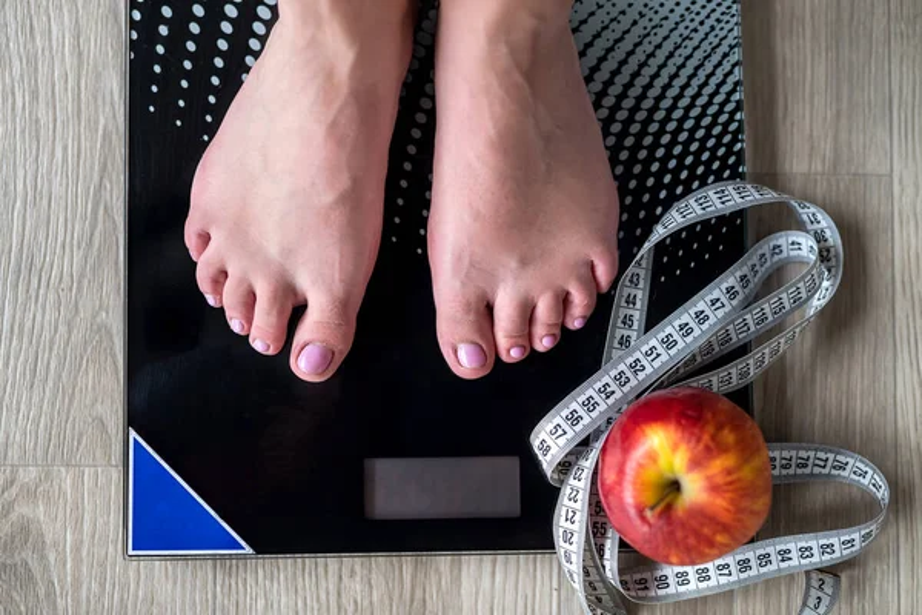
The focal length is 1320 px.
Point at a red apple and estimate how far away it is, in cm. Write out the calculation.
Position in the image: (686, 475)
Edges: (656, 392), (713, 558)
Size in the image = sqrt((713 - 656)^2 + (558 - 392)^2) = 176 px
Actual size: about 7.7 cm
Distance from the camera = focal length * actual size / size in the image = 1320 * 7.7 / 176 = 57.8 cm
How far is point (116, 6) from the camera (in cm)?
63.3
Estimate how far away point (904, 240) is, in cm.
64.6
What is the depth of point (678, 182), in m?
0.64
